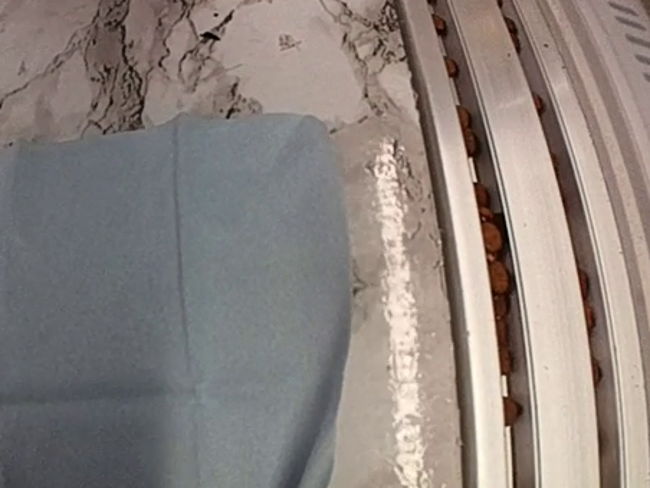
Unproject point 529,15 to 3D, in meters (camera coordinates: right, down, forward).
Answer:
(0.078, -0.088, 0.162)

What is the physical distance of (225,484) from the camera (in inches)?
3.63

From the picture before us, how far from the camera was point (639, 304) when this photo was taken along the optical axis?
0.124 m

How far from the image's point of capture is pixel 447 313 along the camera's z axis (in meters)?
0.113

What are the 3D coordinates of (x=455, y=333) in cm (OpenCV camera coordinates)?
(3.2, 2.1, 11.4)

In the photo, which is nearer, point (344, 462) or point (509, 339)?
point (344, 462)

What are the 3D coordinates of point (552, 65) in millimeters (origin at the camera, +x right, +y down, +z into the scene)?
(81, -64, 153)

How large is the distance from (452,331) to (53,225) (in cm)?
10.2

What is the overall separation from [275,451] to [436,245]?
2.45 inches

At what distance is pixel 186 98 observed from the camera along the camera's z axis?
0.126 metres

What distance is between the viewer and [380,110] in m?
0.132

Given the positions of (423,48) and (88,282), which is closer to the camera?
(88,282)

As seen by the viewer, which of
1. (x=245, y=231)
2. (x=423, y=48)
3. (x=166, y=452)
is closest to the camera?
(x=166, y=452)

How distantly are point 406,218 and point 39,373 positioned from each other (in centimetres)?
9.6

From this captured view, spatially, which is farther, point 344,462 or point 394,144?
point 394,144

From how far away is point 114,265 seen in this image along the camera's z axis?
106mm

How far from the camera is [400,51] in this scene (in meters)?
0.141

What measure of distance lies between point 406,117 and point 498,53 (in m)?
0.051

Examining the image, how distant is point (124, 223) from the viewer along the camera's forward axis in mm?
110

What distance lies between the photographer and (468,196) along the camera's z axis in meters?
0.127

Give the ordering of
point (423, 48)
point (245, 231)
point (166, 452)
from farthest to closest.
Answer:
point (423, 48) > point (245, 231) > point (166, 452)

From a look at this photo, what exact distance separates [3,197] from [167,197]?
4.7cm

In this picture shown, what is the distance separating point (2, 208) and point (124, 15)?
73mm
